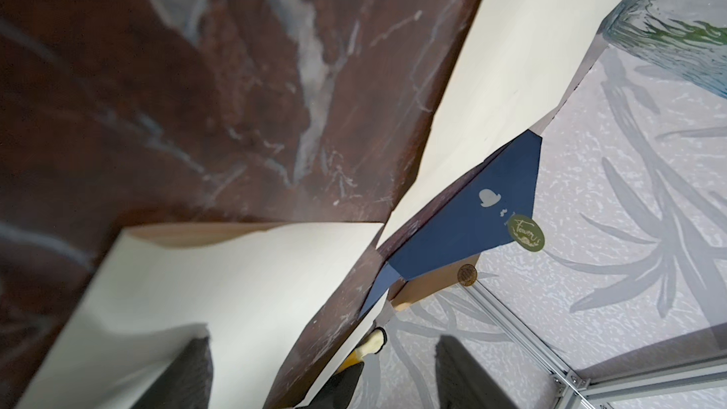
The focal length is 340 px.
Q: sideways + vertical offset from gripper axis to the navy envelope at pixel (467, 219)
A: 11.6 cm to the right / 6.9 cm down
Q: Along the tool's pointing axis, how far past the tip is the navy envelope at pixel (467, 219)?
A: approx. 15.7 cm
